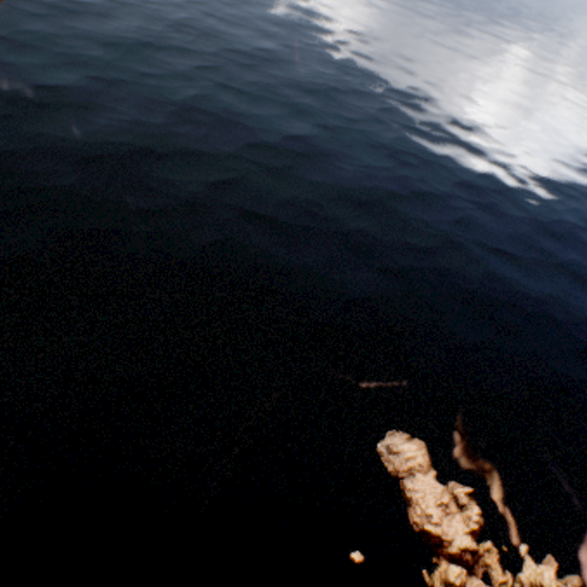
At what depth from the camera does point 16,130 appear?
35332 mm

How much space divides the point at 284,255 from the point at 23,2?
38363mm

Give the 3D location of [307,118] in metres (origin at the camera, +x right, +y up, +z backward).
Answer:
(1.31, 16.83, -50.87)

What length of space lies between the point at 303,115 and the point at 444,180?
14.5m

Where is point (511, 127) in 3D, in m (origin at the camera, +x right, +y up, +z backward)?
(27.79, 21.56, -68.32)

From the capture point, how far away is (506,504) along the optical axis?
87.6 ft

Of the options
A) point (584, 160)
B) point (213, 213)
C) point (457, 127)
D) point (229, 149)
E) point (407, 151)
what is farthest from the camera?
point (584, 160)

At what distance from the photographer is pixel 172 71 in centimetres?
4900

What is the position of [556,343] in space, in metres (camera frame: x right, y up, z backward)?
(17.51, -3.05, -37.20)

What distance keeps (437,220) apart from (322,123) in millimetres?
15122

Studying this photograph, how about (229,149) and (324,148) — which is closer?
(229,149)

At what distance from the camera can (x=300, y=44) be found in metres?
66.4

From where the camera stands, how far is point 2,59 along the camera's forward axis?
41.1m

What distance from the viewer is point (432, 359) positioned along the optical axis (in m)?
32.2

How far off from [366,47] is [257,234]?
51.2 m

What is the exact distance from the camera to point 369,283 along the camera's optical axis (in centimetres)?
3553

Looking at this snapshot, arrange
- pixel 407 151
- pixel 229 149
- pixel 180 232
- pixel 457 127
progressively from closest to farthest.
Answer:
pixel 180 232, pixel 229 149, pixel 407 151, pixel 457 127

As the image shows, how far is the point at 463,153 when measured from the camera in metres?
56.8

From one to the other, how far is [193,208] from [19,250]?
10.8 metres

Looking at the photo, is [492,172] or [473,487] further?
[492,172]

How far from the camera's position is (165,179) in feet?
120

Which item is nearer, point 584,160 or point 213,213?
point 213,213

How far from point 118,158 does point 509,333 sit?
28357mm
